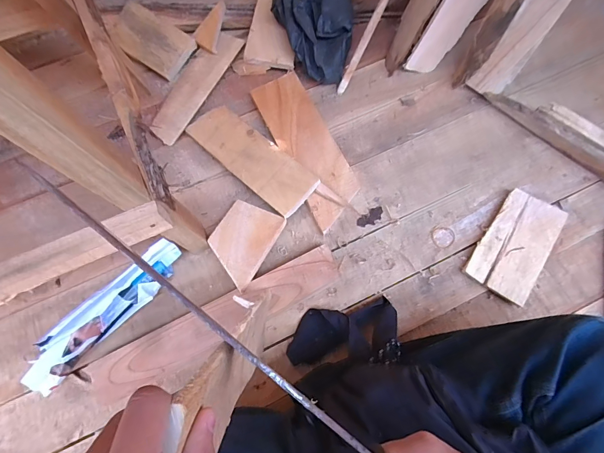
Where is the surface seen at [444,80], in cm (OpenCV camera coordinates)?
(28.1, -28.8, 70.2)

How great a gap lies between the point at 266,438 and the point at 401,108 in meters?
0.596

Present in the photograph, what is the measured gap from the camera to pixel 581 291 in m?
0.557

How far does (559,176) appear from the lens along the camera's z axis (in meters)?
0.624

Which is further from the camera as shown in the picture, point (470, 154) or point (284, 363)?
point (470, 154)

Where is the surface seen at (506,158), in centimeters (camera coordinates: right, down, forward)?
(36.8, -12.3, 64.0)

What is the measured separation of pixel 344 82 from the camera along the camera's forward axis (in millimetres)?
673

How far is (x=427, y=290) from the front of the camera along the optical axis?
0.565m

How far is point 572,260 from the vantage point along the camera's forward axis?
576 millimetres

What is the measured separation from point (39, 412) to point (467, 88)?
2.932 ft

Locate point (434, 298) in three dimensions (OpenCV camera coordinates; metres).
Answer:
(0.210, 0.113, 0.562)

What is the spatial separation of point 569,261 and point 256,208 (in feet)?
1.701

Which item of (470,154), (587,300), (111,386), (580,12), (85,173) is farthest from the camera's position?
(580,12)

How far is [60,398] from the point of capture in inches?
20.45

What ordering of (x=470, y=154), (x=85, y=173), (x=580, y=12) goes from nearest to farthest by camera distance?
(x=85, y=173) → (x=470, y=154) → (x=580, y=12)

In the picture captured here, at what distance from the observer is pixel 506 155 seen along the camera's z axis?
0.644 m

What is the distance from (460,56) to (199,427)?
75.1 cm

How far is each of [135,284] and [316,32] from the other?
53.1cm

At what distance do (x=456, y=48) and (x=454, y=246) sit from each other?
0.389 metres

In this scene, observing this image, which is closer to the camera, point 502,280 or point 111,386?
point 111,386

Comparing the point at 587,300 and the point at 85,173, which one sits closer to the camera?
the point at 85,173

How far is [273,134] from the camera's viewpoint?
0.643 meters

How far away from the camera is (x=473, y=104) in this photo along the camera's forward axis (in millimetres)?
681
